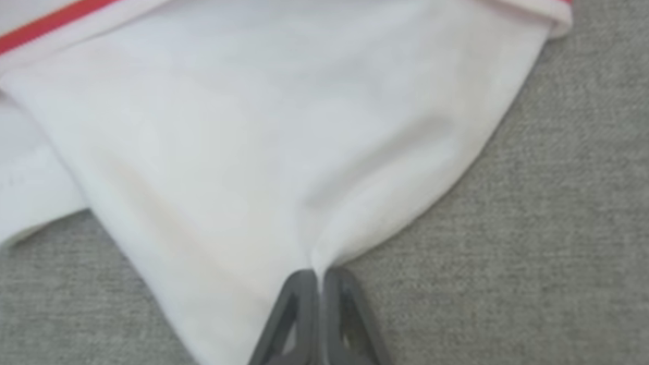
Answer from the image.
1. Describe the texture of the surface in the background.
Grey, woven and flecked
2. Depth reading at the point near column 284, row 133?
12.2cm
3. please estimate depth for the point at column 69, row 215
12.7cm
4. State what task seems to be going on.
Gripping or moving a piece of cloth
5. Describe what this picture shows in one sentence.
A dark two-fingered gripper pinches white cloth with red-striped trim, which lies on a grey woven surface.
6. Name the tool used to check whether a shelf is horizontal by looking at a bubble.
A spirit level
